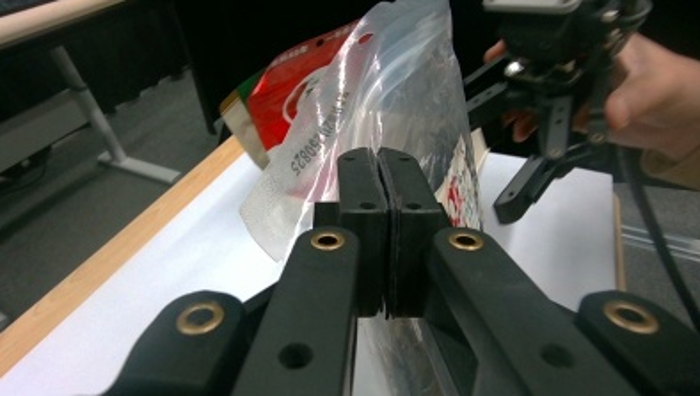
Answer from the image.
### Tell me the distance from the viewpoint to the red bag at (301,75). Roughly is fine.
Approximately 37 cm

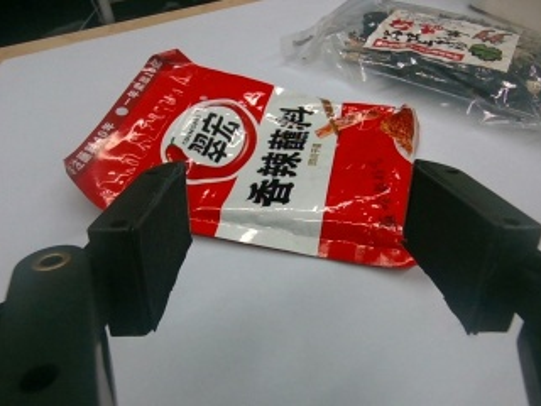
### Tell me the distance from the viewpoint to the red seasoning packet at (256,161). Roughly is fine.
Approximately 25 cm

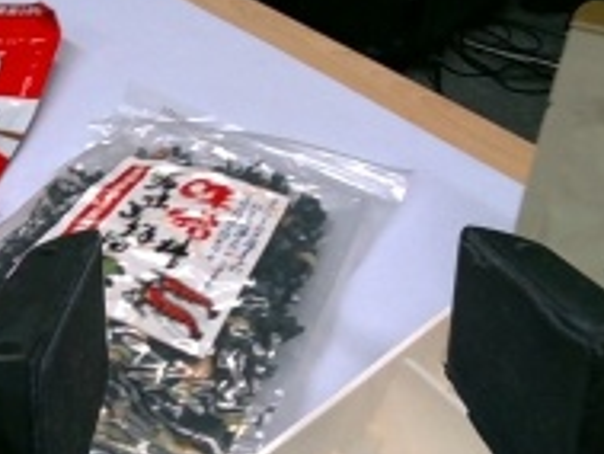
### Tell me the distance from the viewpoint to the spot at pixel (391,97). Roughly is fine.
Approximately 54 cm

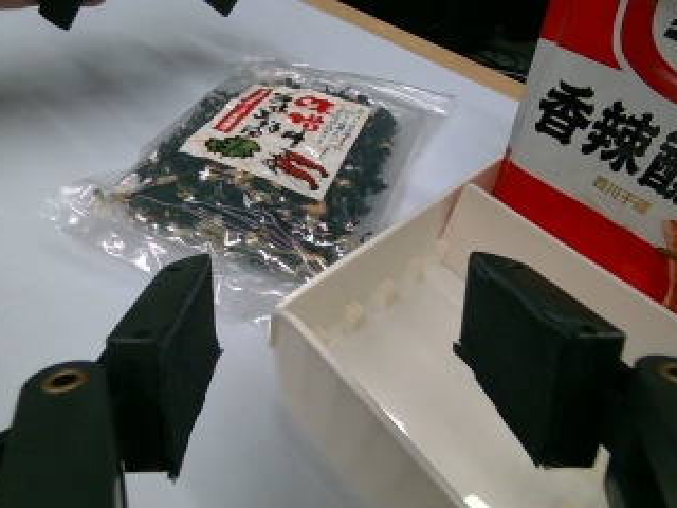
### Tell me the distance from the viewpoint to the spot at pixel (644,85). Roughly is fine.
Approximately 20 cm

